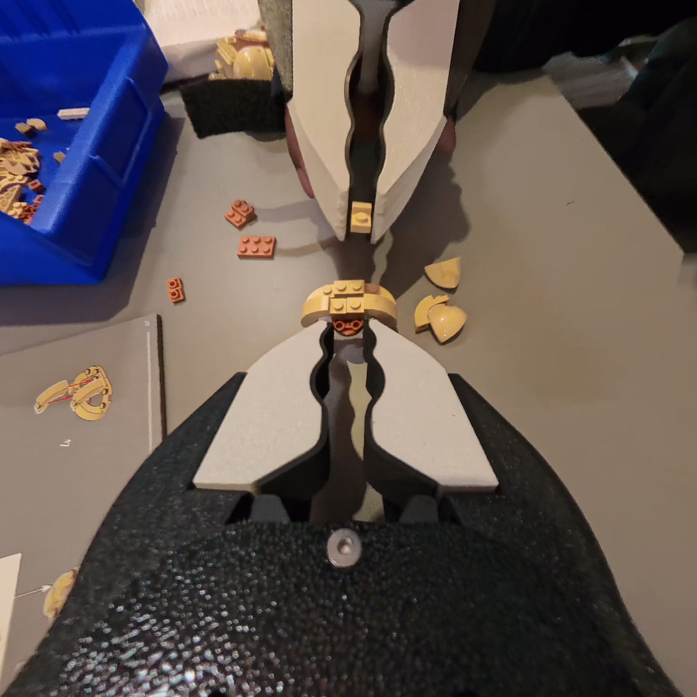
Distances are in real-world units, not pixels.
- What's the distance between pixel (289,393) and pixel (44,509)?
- 0.16 m
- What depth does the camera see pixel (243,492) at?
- 0.06 m
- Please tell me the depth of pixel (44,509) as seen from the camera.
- 0.14 m
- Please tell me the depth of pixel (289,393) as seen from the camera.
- 0.09 m
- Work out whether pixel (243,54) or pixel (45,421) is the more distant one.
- pixel (243,54)
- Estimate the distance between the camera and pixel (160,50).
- 0.23 m
